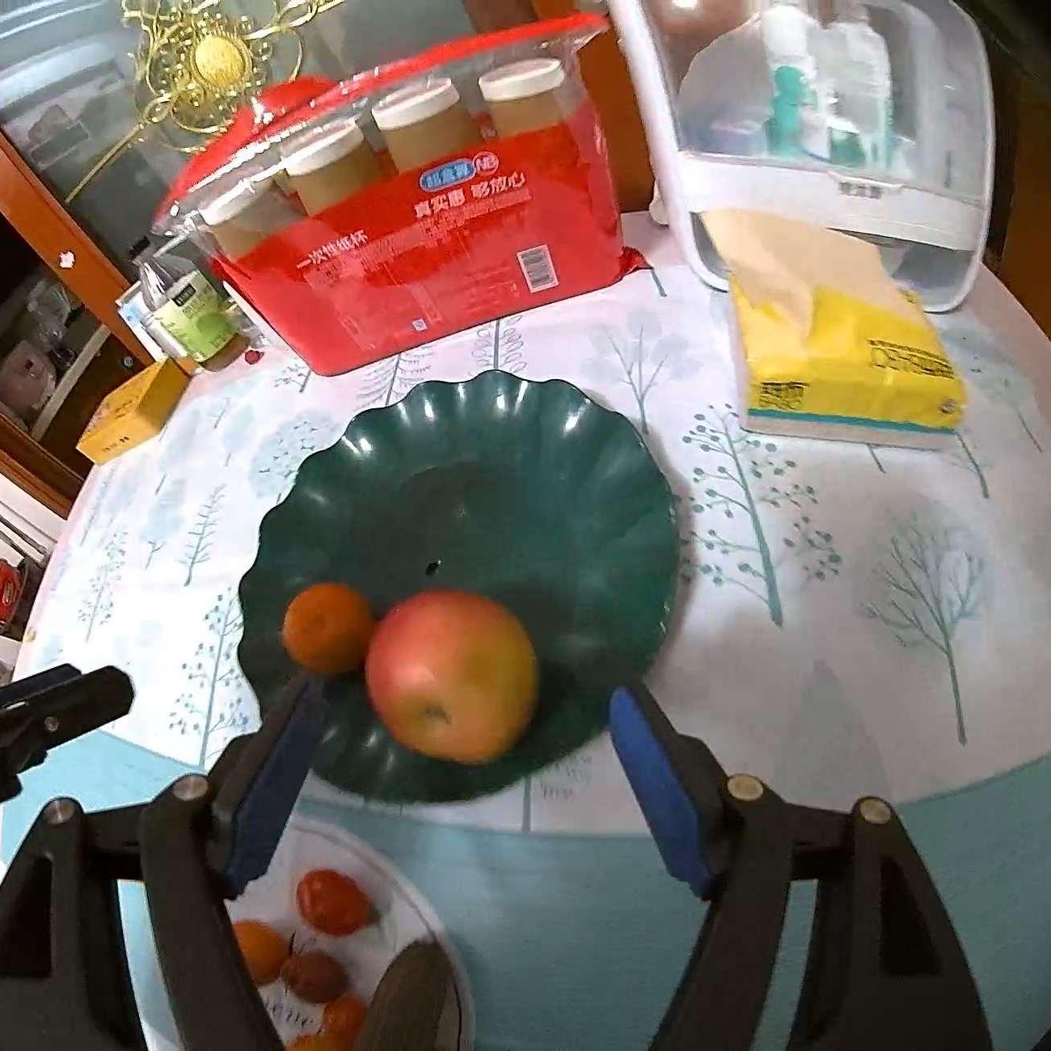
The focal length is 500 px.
(1) Hey, how wide's the red apple (metres)? Roughly is fine.
Solution: About 0.07 meters
(2) The green plate located at 502,487 to the red apple located at 448,662, how far (metres)? Roughly is fine.
Solution: About 0.13 meters
(3) Can you tell me whether the red apple or the green plate is closer to the camera?
Solution: The red apple
